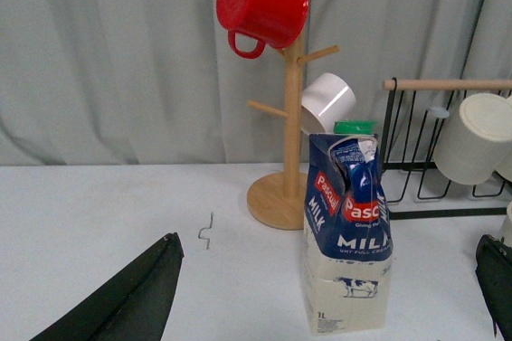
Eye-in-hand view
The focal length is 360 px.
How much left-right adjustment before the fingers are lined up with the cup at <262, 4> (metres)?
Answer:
left 0.033
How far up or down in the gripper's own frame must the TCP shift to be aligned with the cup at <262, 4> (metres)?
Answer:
up 0.029
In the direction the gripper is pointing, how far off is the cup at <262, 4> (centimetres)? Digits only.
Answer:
28.4
